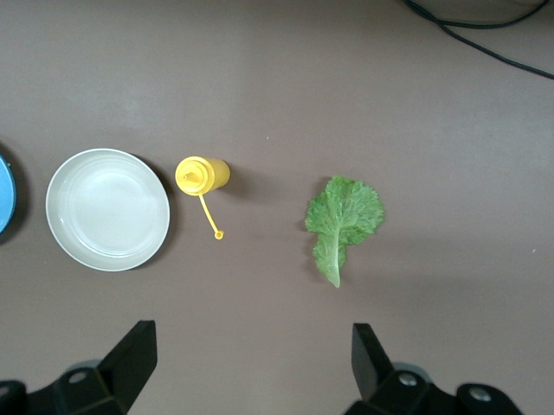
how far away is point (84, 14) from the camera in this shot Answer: 0.51 meters
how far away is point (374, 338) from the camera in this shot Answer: 0.13 meters
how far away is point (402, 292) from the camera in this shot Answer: 0.57 meters
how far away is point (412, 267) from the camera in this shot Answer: 0.56 meters
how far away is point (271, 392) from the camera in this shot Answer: 0.60 meters
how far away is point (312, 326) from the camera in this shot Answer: 0.58 meters
